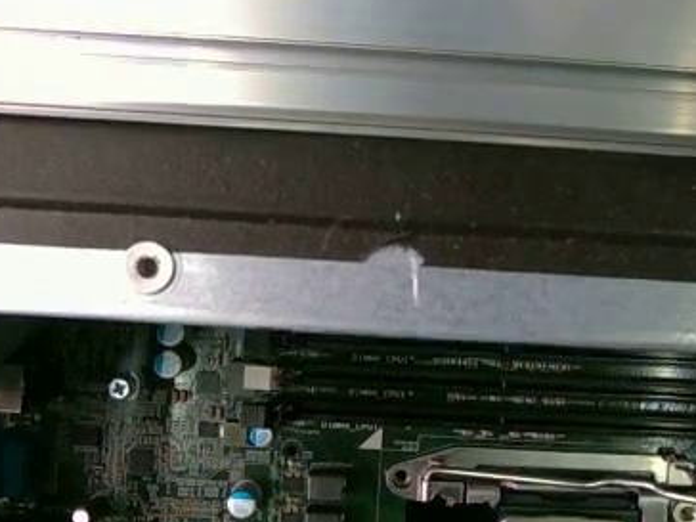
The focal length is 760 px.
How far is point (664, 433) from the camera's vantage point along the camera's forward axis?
214 mm

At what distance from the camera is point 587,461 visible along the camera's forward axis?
0.215 meters

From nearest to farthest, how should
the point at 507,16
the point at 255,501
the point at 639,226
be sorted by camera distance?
1. the point at 639,226
2. the point at 255,501
3. the point at 507,16

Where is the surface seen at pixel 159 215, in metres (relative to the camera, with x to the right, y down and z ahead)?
(-0.017, -0.004, 0.071)

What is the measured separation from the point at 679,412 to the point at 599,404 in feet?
0.078

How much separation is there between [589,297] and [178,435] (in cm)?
17.4

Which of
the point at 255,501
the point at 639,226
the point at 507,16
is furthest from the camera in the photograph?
the point at 507,16

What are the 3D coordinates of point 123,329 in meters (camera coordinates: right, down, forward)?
(-0.064, 0.020, 0.222)

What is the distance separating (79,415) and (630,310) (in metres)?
0.188

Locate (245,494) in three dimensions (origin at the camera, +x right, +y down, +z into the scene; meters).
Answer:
(-0.028, 0.064, 0.213)

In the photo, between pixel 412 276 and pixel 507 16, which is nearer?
pixel 412 276

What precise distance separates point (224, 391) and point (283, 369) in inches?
0.81

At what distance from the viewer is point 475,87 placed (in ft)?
0.791

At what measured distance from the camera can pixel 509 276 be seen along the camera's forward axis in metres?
0.070

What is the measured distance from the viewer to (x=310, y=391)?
0.218m

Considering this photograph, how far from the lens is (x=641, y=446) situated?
21.5 cm

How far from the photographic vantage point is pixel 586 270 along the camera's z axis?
0.070m

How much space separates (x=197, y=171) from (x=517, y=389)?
0.165 m

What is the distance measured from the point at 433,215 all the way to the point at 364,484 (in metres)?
0.165

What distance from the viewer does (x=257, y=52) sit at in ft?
0.801

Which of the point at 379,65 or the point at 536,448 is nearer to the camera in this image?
the point at 536,448

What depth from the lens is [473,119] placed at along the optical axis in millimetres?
239

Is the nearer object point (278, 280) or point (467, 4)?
point (278, 280)
